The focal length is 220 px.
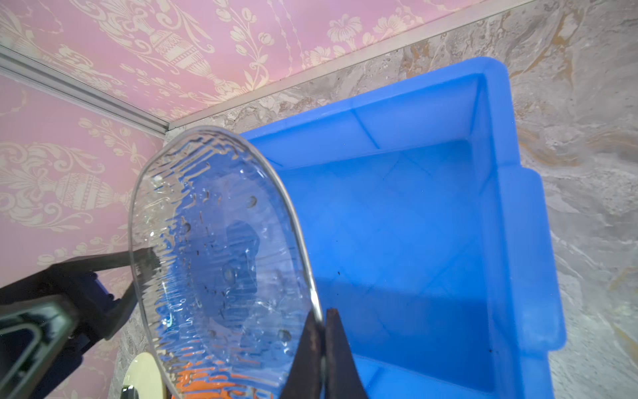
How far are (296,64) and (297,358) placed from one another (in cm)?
41.9

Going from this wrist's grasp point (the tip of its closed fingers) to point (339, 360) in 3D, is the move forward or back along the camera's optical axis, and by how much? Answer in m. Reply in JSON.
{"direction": "back", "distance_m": 0.029}

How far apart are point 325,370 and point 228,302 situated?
0.10 m

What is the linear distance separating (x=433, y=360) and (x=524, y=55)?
11.51 inches

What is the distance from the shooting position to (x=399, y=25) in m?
0.31

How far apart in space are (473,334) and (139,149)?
0.80m

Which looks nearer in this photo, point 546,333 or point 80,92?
point 546,333

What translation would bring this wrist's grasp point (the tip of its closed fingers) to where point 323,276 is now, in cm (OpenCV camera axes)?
(0.5, 4.5, 18.4)

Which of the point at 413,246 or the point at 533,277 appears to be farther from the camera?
the point at 413,246

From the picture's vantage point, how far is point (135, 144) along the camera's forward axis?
617 millimetres

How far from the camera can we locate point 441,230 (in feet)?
0.74

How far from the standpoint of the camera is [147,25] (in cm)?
34.8

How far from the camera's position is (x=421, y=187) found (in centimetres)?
24.2

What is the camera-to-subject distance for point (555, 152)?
19.7 centimetres

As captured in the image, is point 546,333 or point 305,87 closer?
point 546,333

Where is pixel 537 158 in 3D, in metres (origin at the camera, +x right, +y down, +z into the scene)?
(0.196, -0.030, 0.203)

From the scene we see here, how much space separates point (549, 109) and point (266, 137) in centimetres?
27.8

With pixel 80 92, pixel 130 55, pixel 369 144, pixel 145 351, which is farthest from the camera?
pixel 80 92

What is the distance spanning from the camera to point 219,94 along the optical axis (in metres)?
0.50

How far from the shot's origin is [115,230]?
0.57 meters

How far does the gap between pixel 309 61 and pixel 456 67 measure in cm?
28.3

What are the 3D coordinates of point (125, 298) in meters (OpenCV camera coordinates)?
(-0.152, 0.075, 0.173)

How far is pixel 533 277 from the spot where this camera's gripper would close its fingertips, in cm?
11.6

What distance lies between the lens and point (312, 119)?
0.722 ft

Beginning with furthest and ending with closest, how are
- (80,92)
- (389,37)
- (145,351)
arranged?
(80,92)
(145,351)
(389,37)

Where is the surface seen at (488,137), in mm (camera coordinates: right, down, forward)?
(116, -37, 155)

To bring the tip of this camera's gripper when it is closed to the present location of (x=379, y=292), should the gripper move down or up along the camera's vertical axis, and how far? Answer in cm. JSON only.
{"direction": "down", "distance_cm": 4.9}
